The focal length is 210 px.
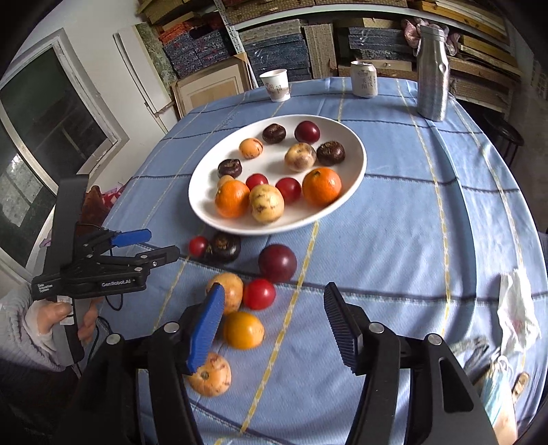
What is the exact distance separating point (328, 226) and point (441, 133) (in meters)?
0.31

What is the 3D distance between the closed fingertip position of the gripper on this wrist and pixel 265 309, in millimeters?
86

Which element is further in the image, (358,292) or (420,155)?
(420,155)

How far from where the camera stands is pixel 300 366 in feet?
0.54

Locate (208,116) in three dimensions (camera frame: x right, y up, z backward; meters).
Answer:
(-0.214, 0.373, -0.571)

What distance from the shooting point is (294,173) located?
28.8 cm

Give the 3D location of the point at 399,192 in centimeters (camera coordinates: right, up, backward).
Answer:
(15.9, 5.3, -23.5)

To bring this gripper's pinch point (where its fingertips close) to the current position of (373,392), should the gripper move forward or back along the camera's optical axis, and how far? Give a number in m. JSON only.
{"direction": "back", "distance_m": 0.085}

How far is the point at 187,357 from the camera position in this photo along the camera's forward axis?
0.209 ft

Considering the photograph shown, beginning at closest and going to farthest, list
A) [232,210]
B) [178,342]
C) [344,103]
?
[178,342] → [232,210] → [344,103]

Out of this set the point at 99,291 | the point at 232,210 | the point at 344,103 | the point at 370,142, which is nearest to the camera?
the point at 99,291

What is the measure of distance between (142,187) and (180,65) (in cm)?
146.7

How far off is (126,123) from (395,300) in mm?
1627

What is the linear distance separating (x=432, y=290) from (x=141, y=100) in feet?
5.72

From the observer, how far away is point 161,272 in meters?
0.27

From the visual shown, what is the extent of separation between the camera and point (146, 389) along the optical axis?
0.565ft

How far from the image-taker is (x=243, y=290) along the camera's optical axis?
7.73 inches

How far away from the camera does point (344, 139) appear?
281 mm

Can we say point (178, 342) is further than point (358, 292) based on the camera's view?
No

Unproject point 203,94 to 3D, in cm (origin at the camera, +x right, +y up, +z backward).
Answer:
(-51.2, 99.0, -119.8)

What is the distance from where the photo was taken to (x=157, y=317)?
229 mm

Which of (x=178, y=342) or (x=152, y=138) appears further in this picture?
(x=152, y=138)

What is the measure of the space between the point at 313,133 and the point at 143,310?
14.24 inches

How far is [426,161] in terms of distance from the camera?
0.815ft

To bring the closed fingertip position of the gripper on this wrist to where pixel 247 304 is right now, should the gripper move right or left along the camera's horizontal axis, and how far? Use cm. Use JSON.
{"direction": "left", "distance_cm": 2.8}

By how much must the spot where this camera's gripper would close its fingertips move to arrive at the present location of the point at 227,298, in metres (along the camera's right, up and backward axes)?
(-0.045, -0.023, -0.055)

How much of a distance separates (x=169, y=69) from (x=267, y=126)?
1.59 meters
